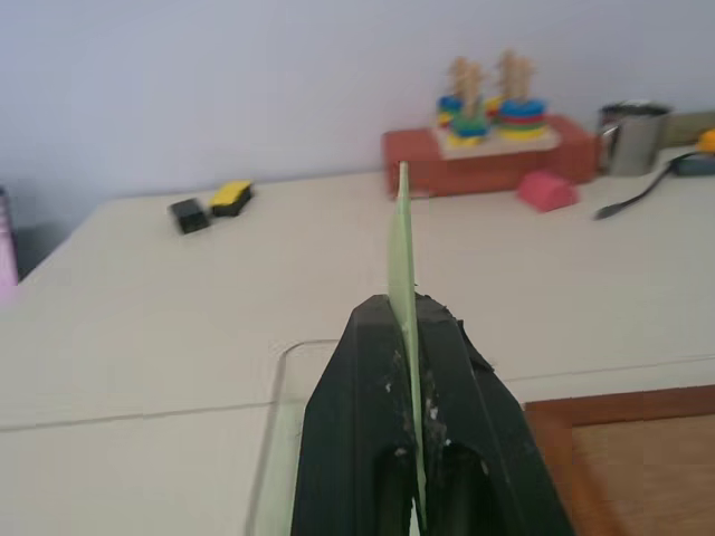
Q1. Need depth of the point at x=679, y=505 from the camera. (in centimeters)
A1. 19.7

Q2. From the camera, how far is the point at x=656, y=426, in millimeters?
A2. 231

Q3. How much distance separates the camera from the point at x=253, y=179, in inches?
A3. 25.1

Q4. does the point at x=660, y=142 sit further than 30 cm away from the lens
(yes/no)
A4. Yes

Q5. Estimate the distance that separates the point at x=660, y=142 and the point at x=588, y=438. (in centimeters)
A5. 44.3

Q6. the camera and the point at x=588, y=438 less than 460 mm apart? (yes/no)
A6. Yes

